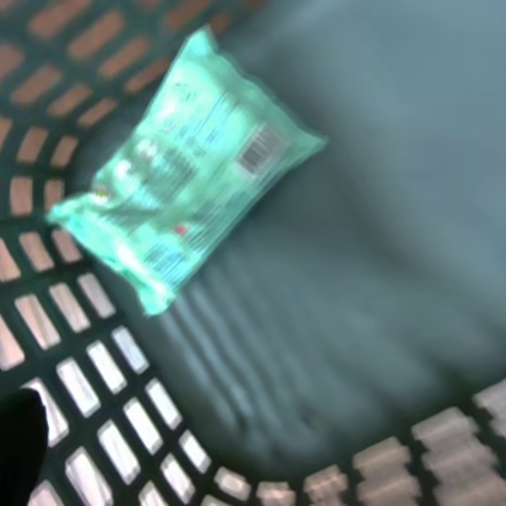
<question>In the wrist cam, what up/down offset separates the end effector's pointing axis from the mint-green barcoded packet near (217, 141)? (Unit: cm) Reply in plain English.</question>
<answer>Approximately 2.2 centimetres up.</answer>
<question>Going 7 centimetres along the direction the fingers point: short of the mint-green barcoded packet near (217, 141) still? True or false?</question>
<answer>True.</answer>
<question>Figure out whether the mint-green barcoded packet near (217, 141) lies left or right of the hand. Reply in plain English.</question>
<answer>Going by the photo, left.</answer>
